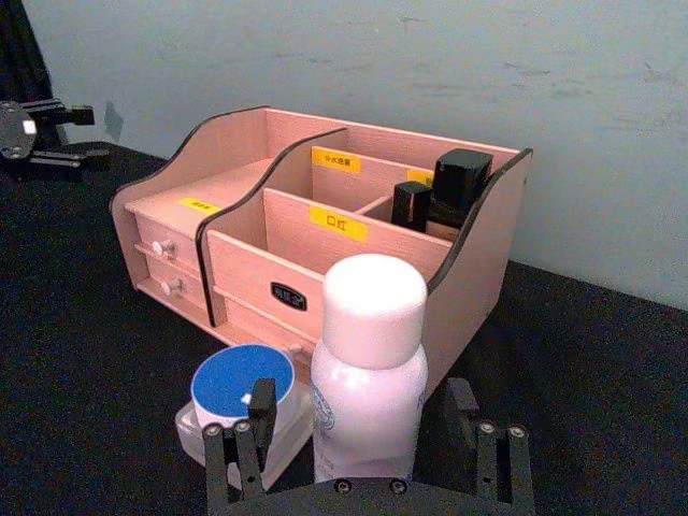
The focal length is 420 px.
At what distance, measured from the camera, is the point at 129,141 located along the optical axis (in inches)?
32.51

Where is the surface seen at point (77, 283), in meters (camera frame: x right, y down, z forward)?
(-0.252, 0.024, 0.403)

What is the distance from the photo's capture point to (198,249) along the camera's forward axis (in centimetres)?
30.3

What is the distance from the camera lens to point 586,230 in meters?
0.404

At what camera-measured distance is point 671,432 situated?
0.259 meters

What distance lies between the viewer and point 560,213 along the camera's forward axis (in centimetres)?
41.1

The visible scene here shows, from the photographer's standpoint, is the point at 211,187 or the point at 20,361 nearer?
the point at 20,361

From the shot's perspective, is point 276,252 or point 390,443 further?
point 276,252

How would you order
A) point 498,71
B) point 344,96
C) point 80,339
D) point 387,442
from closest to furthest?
point 387,442
point 80,339
point 498,71
point 344,96

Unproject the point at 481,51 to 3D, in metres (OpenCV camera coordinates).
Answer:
(0.132, -0.194, 0.394)

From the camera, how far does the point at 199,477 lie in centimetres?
23.4

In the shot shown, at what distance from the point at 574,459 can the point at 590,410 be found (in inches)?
1.75

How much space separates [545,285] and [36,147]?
0.478 metres

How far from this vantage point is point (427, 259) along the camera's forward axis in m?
0.262

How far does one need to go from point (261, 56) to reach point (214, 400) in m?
0.477

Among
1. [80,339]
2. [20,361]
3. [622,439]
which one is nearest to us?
[622,439]

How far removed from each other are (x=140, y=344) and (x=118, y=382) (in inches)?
1.57

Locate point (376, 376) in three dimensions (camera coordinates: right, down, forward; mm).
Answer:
(12, 40, 141)

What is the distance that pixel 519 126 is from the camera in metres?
0.401

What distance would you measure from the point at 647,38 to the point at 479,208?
8.70 inches

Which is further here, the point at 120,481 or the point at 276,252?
the point at 276,252

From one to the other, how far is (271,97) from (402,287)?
0.499 metres

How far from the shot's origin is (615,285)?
1.343 feet
